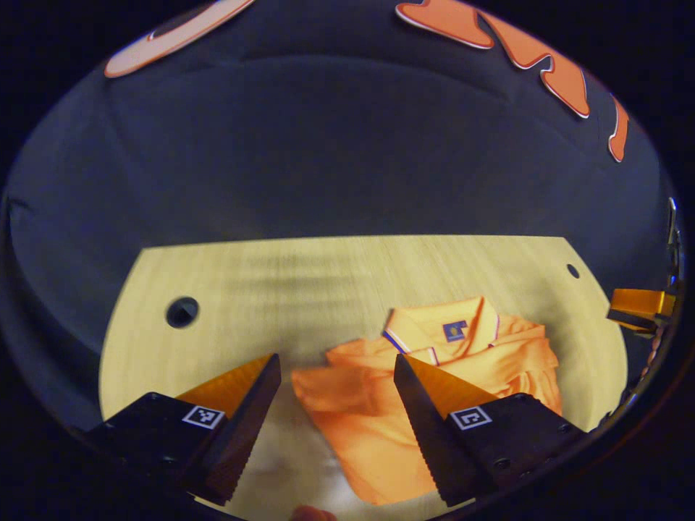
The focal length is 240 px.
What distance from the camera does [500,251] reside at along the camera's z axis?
397mm

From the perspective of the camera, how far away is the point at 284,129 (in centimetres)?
22.1

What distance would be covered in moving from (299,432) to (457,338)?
0.240m

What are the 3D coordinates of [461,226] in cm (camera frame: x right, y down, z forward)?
(21.6, -7.3, 39.6)

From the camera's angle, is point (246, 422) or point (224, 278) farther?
point (224, 278)

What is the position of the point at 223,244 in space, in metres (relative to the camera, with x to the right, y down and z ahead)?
(-0.209, -0.031, 0.350)

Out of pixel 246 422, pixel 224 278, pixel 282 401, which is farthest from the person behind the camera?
pixel 224 278

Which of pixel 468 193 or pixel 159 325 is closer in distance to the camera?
pixel 159 325

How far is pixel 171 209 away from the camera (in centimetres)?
26.6

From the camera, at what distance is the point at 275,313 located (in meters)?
0.277

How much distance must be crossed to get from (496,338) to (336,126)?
0.389 meters

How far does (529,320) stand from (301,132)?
0.461 meters

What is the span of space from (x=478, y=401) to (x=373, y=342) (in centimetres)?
19.1

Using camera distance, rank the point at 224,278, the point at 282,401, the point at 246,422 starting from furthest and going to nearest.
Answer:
the point at 224,278 → the point at 282,401 → the point at 246,422

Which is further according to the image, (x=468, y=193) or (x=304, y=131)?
(x=468, y=193)

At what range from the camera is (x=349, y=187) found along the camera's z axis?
303 millimetres

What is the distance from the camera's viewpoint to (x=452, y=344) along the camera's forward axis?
0.887ft

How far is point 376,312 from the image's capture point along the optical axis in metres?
0.291

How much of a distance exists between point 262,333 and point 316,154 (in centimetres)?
25.9

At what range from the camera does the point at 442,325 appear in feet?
0.930

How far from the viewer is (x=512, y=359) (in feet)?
0.814

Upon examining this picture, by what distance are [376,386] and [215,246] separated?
0.343 meters

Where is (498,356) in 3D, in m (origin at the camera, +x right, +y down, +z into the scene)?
(0.218, 0.152, 0.253)
